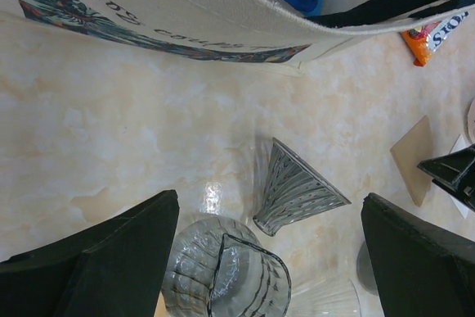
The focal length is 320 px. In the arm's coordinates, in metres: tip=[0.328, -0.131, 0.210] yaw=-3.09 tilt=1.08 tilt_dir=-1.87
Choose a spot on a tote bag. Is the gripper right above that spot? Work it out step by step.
Tote bag: pixel (190, 10)
Spot straight below the gripper: (162, 197)
Offset right in the image: about -0.043 m, after correcting for the viewing angle (in raw pixels, the point is right of the landing spot)
Offset up in the image: about 0.073 m
Image right, in the arm's axes = (cos(yaw), sin(yaw)) = (cos(-3.09), sin(-3.09)) = (-0.999, -0.052)
Image up, in the arm's axes = (-sin(yaw), cos(yaw)) = (0.052, -0.999)
Move = offset right * image right + offset up * image up = -0.043 * (-0.999, -0.052) + 0.073 * (0.052, -0.999) = (0.047, -0.071) m
Target = tip + move = (0.328, -0.131) + (0.047, -0.071) = (0.375, -0.202) m
Length of the move = sqrt(0.047^2 + (-0.071)^2) = 0.085 m
Lined up (within 0.02 m)? 0.085 >= 0.02, so no
